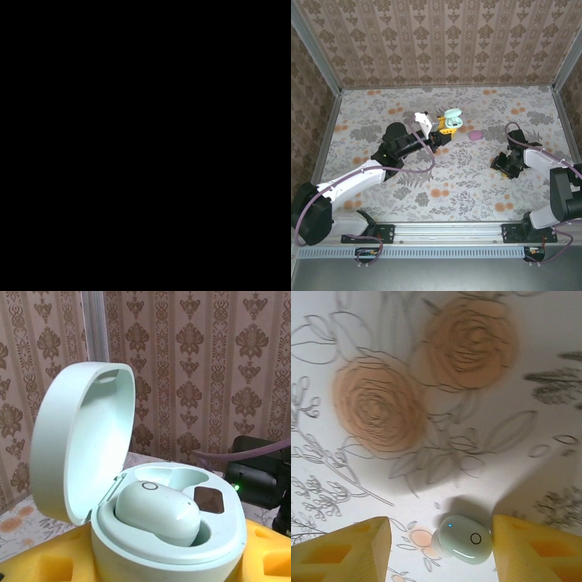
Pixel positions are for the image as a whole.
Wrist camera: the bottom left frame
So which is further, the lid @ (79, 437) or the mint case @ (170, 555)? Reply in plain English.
I'd go with the lid.
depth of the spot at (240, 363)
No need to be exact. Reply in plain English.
Close to 63 centimeters.
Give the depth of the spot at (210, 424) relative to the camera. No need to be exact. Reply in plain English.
Looks like 73 centimeters.
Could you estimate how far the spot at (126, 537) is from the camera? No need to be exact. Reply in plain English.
6 centimeters or so.
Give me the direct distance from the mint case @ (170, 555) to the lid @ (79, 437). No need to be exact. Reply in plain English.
My estimate is 5 centimeters.
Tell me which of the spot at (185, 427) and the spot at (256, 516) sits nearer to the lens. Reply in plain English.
Going with the spot at (256, 516).
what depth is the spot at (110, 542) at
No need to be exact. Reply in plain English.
Somewhere near 6 centimeters.
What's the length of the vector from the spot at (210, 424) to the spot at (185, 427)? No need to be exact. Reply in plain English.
7 centimeters or so.
